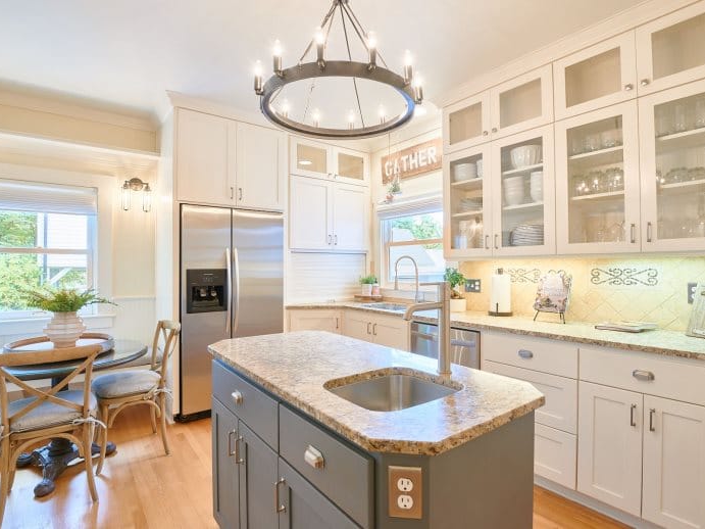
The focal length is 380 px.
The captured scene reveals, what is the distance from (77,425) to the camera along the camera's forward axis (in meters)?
2.11

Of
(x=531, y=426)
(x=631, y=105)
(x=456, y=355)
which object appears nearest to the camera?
(x=531, y=426)

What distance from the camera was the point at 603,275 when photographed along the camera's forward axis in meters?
2.47

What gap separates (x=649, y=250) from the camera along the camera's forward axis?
6.75 feet

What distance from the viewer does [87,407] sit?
2.13 meters

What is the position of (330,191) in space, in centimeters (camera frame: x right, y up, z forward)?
(-25, 81, 414)

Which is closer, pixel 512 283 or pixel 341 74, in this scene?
pixel 341 74

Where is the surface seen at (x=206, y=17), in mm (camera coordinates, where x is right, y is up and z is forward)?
(-846, 1429, 2177)

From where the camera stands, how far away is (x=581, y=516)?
2.00 meters

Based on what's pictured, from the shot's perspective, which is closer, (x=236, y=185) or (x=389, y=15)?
(x=389, y=15)

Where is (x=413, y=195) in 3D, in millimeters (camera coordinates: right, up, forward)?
(639, 720, 3919)

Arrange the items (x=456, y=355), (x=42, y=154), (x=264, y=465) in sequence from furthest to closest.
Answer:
(x=42, y=154) → (x=456, y=355) → (x=264, y=465)

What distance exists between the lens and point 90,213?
3.59 m

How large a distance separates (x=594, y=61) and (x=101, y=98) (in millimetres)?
3785

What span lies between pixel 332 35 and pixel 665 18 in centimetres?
183

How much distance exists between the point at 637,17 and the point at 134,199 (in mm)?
4165

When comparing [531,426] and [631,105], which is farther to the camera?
[631,105]

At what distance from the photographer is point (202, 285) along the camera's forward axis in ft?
10.8

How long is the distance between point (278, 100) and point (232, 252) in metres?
1.40

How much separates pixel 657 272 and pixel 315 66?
7.45 feet

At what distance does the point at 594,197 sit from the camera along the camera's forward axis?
91.0 inches

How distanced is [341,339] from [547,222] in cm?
160

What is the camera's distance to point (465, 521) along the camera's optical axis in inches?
36.7
